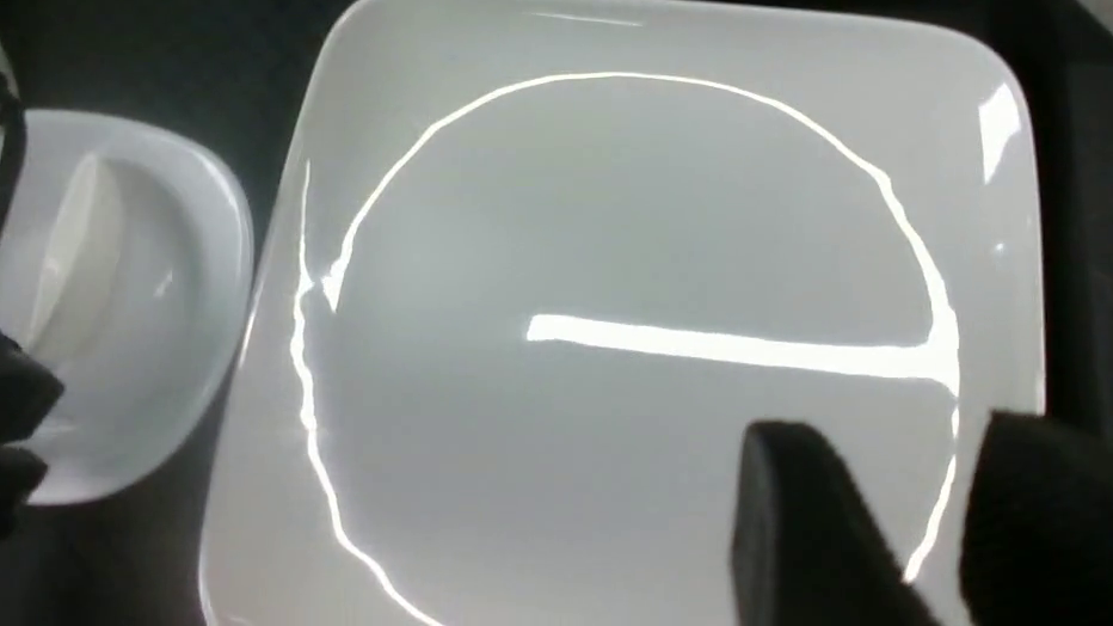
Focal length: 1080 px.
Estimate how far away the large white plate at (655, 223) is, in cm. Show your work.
True size ≈ 24.4 cm
Edge pixels: (256, 305), (1040, 305)
Size in the image = 1040 - 256 = 784 px
Distance from the camera = focal length * true size / size in the image = 1080 * 24.4 / 784 = 33.6 cm
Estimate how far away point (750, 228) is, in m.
0.354
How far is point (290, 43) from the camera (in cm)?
40.2
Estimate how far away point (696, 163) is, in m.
0.363
